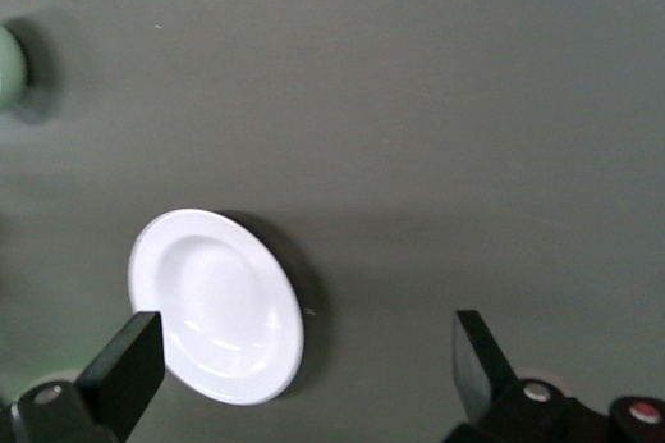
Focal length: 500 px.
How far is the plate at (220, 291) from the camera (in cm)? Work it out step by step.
True size ≈ 21.7 cm
Opposite edges: (165, 214), (270, 398)
Size in the image = √((270 − 165)² + (398 − 214)²) = 212 px
Distance = focal length × true size ÷ size in the image = 500 × 21.7 ÷ 212 = 51.2 cm
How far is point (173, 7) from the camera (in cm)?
50.4
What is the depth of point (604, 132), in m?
0.36
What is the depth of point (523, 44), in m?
0.38
